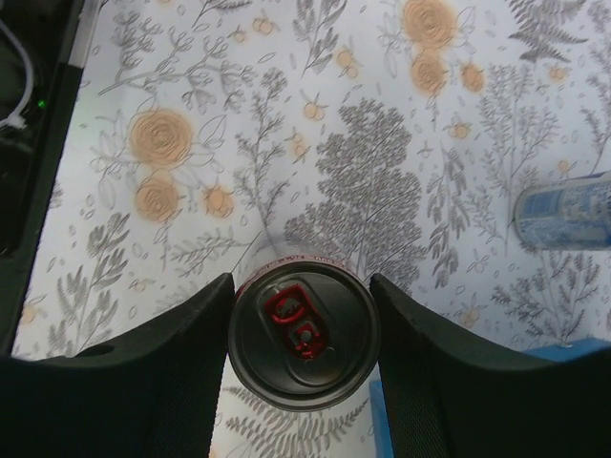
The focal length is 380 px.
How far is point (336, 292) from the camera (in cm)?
12.5
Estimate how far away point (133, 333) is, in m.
0.087
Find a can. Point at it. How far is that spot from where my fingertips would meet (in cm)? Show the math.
Where the fingertips would meet: pixel (302, 281), depth ≈ 14.9 cm
Can: pixel (304, 324), depth ≈ 12.4 cm
Forward = object depth - fingertip depth = 12.4 - 14.9 = -2.5 cm
Right of the fingertips ≈ 0.1 cm
Down from the fingertips ≈ 1.1 cm
Straight-line distance = √(forward² + right² + down²) = √((-2.5)² + 0.1² + 1.1²) = 2.7 cm
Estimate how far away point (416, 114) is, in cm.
28.4
